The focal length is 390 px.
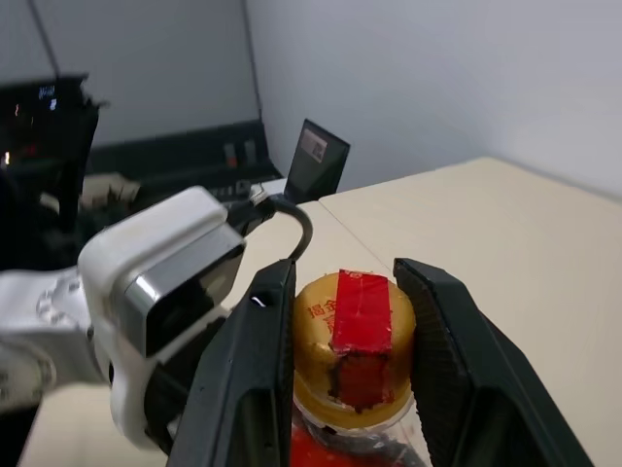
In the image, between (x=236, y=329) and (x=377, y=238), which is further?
(x=377, y=238)

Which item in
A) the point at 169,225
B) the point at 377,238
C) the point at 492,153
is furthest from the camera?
the point at 492,153

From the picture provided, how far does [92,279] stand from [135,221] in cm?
2.3

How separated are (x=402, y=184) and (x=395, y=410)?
697mm

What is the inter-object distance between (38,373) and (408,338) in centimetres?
20.9

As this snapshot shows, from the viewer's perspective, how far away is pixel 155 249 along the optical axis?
0.404 ft

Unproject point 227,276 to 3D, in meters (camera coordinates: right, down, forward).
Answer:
(-0.030, 0.016, 0.148)

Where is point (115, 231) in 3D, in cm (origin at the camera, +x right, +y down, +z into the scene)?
(-6.3, -0.1, 12.5)

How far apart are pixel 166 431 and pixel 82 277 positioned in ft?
0.269

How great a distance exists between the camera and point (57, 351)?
0.641 feet

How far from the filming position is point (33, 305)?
0.644 ft

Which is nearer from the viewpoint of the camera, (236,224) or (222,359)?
(222,359)

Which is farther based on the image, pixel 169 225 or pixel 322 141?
pixel 322 141

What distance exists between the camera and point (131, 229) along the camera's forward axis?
0.126m

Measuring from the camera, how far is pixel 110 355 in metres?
0.151

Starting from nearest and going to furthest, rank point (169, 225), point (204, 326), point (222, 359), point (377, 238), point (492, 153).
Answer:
point (222, 359), point (169, 225), point (204, 326), point (377, 238), point (492, 153)

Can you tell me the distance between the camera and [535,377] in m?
0.063

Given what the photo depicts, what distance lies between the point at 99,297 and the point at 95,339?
2.57 inches

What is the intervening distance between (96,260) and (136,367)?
54 mm

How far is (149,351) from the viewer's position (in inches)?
5.35

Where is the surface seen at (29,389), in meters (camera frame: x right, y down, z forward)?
(-0.146, 0.082, 0.201)

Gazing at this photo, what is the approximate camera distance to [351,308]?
0.081 meters

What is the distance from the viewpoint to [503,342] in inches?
2.60
